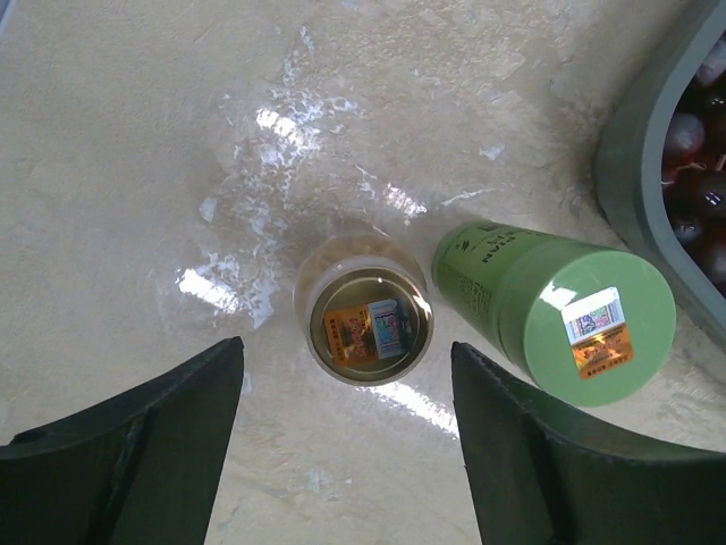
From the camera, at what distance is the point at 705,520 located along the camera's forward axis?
0.04m

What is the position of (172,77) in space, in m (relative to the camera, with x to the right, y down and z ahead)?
(-0.090, -0.090, 0.200)

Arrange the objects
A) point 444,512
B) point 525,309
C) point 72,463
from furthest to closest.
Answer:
1. point 444,512
2. point 525,309
3. point 72,463

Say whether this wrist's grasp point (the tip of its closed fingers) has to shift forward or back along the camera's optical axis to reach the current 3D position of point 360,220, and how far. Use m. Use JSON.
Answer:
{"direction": "forward", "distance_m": 0.074}

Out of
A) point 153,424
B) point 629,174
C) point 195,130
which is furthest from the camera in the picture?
point 195,130

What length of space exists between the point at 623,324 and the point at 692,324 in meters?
0.17

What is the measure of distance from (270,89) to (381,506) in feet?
0.77

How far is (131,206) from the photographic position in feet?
0.69

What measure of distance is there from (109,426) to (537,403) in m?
0.08

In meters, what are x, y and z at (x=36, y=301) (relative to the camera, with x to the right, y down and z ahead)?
(-0.162, 0.012, 0.212)

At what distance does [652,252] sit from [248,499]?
0.24 m

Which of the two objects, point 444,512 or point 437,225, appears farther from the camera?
point 444,512

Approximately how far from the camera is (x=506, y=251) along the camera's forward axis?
0.524ft

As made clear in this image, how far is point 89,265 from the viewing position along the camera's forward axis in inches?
8.34

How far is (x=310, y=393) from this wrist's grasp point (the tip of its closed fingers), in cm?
10.0

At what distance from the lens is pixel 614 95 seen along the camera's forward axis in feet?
0.73

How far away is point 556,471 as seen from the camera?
6.8 cm

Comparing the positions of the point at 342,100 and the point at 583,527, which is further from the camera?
the point at 342,100

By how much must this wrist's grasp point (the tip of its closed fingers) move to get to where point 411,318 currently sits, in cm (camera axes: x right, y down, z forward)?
(2.1, -1.2, -1.5)

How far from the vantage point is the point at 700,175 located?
0.18m

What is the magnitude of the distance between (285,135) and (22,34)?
0.389 feet

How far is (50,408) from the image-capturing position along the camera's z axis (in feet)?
0.73

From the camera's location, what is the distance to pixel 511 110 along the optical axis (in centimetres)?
21.9

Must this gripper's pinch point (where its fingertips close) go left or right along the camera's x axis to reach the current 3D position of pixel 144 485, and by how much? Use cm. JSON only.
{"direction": "left", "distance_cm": 3.4}

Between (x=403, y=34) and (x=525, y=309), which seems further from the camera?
(x=403, y=34)

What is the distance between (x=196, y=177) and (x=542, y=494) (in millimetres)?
195

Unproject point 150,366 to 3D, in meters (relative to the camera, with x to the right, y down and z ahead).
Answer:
(-0.113, 0.046, 0.225)
